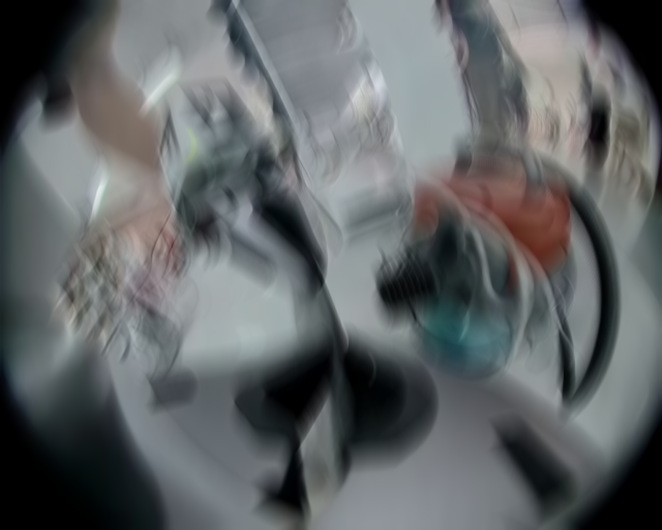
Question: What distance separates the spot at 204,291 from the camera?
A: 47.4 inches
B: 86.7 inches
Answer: A

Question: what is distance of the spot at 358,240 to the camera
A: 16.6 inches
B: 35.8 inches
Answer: B

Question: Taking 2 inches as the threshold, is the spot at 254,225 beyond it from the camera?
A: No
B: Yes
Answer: B

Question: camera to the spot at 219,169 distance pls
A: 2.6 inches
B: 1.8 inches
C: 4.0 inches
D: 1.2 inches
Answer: C

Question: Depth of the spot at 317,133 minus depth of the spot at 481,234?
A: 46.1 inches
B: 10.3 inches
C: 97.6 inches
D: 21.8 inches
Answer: D

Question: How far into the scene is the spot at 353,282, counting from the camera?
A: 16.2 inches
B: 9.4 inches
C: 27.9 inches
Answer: C

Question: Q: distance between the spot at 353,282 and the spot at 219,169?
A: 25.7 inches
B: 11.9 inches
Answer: A

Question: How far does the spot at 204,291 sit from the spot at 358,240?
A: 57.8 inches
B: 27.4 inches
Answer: A

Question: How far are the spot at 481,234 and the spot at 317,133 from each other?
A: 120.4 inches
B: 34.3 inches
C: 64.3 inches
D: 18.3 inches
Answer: B

